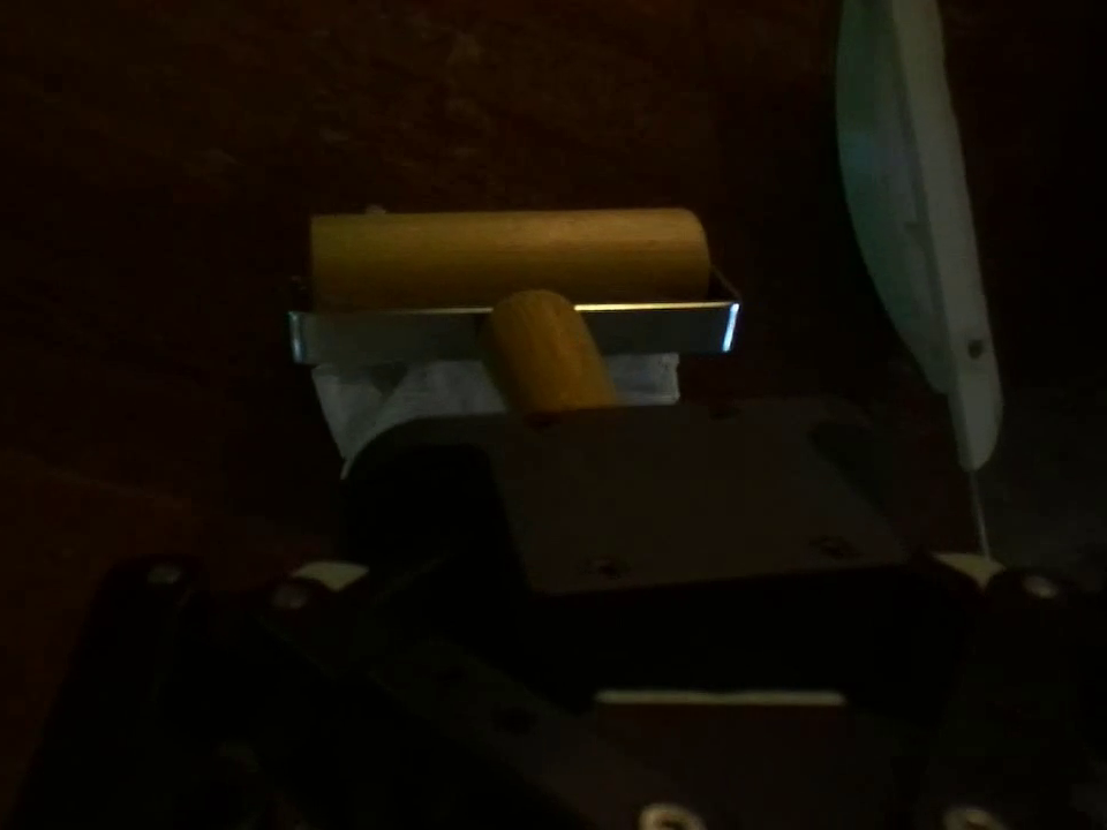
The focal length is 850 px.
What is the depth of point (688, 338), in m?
0.222
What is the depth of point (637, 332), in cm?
22.1
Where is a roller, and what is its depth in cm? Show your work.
Location: (524, 269)
Edges: (317, 315), (703, 309)
Span in the image = √((703 − 317)² + (315 − 309)²) = 386 px
Physical span ≈ 9.8 cm
Distance from the camera = focal length × physical span ÷ span in the image = 850 × 9.8 ÷ 386 = 21.6 cm
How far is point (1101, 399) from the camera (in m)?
0.302
